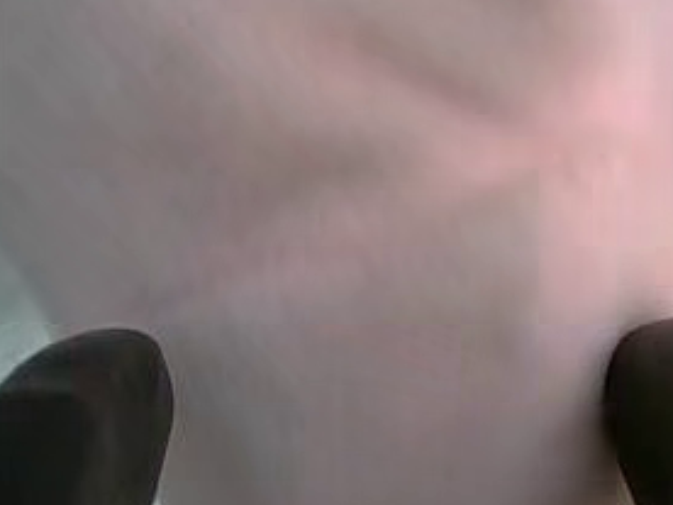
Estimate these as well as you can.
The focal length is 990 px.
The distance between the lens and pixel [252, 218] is 10.0 centimetres.
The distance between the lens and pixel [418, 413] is 9.6 centimetres.
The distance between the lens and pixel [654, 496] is 8.7 centimetres.
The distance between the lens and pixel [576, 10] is 10.3 centimetres.
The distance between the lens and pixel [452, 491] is 9.5 centimetres.
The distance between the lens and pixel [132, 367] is 8.5 centimetres.
